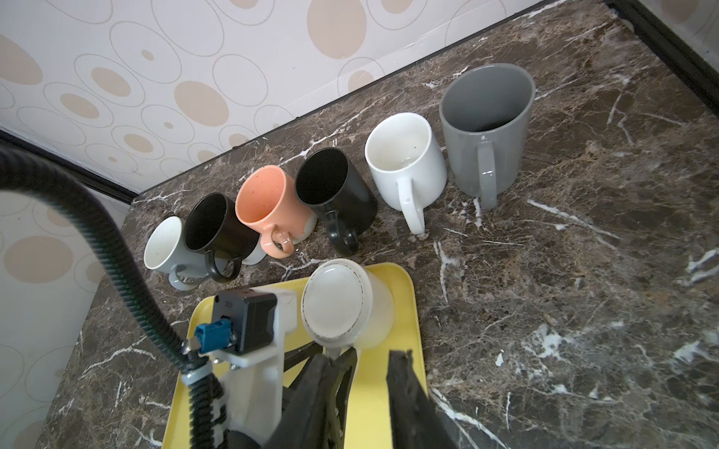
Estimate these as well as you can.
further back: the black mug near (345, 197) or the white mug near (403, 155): The white mug
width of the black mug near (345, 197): 0.07 metres
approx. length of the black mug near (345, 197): 0.12 metres
